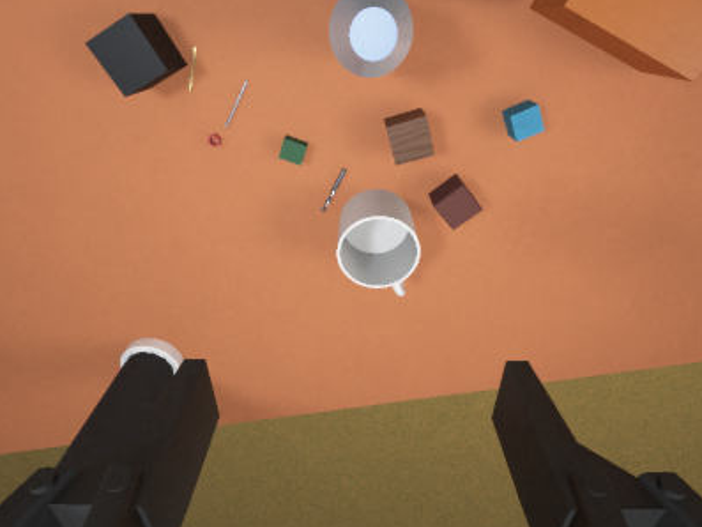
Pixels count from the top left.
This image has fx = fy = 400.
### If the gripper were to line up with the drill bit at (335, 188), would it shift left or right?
Left.

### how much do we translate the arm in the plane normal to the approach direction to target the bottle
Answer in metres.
Right 0.009m, up 0.086m.

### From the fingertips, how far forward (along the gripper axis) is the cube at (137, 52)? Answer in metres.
0.328m.

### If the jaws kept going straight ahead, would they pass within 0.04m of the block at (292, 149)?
No.

